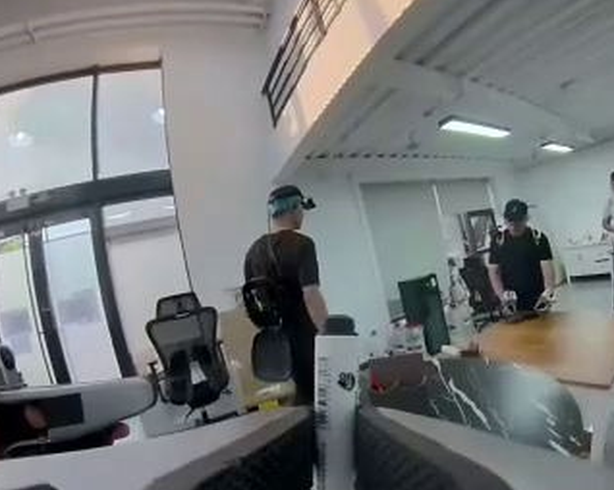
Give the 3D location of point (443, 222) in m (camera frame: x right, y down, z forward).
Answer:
(2.440, -0.418, 4.902)

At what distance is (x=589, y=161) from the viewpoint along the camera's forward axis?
12.249 feet

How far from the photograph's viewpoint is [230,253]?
3515 millimetres

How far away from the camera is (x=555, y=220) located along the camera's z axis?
450.5 cm

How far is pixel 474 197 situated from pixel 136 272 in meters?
5.930

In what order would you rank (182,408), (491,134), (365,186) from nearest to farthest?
(182,408) < (491,134) < (365,186)

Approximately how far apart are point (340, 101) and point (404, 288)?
2.809 m

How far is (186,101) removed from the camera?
3.580m

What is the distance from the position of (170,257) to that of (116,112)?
7.112 feet

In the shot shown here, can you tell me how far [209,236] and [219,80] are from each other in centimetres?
223.1

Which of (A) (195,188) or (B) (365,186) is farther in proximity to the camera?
(B) (365,186)

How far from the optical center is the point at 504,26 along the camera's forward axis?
170.2 cm

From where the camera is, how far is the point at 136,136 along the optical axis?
11.685 feet

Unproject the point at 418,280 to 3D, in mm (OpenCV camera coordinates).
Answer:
(1541, 493, 3845)

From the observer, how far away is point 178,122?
3.518 m

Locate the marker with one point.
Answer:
[336, 485]

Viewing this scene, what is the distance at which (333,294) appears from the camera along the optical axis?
389.5 centimetres

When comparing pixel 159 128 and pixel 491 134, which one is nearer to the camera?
pixel 491 134
